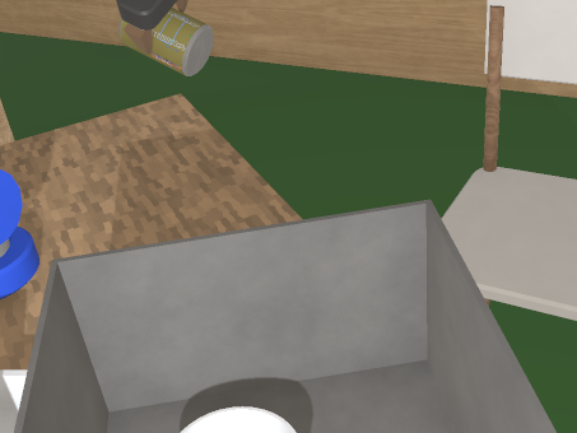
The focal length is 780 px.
> Camera-to-can at (177, 42) range? (Unit: metres) Return JSON.
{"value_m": 1.025}
> Give me the range from the camera to pixel (116, 302). (Unit: metres) Return JSON.
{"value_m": 0.623}
> What is the distance between the can at (177, 42) and pixel (200, 23), measured point to point? (Unit: metres) Return JSON.
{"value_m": 0.043}
> How far away does pixel (404, 387) sit from the point where this was shot? (Unit: metres) Return JSON.
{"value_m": 0.674}
> Distance from camera: which is greater, pixel (440, 208) or pixel (148, 32)? Return JSON.
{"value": "pixel (440, 208)"}
> camera to pixel (73, 269) longer than camera to pixel (200, 23)? Return JSON.
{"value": false}
> Estimate the distance from the camera to pixel (438, 223). (Unit: metres) Return JSON.
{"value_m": 0.585}
